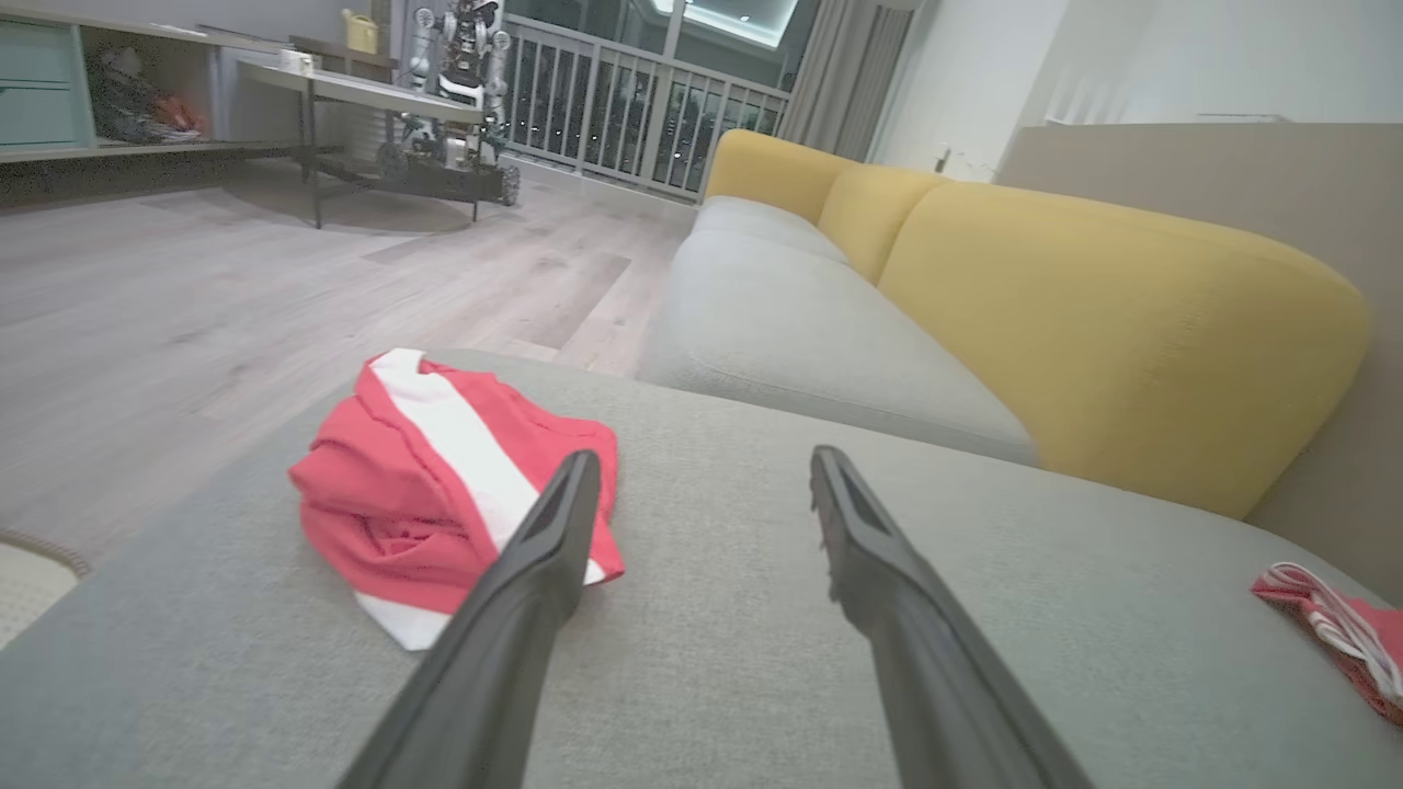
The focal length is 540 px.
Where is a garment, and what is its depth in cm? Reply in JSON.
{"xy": [421, 475], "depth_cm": 24.3}
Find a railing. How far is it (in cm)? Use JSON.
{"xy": [620, 111], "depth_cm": 339.5}
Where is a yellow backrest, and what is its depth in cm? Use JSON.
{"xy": [1156, 332], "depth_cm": 65.9}
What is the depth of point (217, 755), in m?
0.177
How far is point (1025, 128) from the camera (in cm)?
163.3
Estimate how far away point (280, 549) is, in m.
0.259
